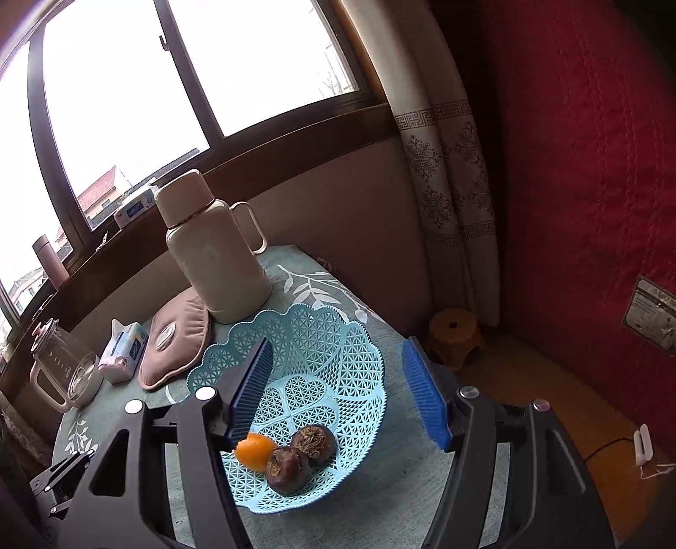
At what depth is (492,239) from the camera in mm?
754

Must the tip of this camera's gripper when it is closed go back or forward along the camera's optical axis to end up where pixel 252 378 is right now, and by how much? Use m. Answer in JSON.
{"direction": "back", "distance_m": 0.041}

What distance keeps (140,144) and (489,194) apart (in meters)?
1.08

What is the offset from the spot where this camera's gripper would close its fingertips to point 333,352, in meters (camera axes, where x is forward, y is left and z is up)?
(0.129, 0.002, -0.041)

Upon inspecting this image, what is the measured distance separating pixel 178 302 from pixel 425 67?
32.73 inches

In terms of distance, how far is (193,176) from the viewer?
315mm

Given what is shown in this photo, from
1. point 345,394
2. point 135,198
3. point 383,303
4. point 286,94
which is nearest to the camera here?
point 345,394

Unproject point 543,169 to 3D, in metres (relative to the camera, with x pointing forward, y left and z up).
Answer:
(0.525, -0.608, 0.313)

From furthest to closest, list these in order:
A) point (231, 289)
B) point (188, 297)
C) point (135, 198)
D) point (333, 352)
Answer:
point (135, 198) > point (188, 297) > point (231, 289) > point (333, 352)

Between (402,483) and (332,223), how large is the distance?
2.219 ft

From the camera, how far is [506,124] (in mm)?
554

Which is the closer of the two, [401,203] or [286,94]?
[286,94]

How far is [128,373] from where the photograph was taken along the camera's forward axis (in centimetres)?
35.0

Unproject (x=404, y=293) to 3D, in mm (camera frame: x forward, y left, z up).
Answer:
(978, -269, -64)

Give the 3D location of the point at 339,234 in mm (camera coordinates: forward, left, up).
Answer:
(765, -13, 126)

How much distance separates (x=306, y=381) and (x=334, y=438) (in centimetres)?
8.3

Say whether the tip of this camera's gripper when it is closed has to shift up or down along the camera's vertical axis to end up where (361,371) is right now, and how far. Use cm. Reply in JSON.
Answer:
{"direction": "down", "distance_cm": 4.9}

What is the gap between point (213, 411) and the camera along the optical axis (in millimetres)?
67

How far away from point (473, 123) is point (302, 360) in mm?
773

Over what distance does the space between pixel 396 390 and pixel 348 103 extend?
0.85 m

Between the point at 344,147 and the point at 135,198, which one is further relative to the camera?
the point at 344,147

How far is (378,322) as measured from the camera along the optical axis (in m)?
0.31

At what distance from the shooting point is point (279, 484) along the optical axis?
143mm

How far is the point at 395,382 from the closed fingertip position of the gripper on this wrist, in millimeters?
129

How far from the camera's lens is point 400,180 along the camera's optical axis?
2.616 feet

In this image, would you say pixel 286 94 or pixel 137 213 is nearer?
pixel 137 213

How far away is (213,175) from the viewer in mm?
542
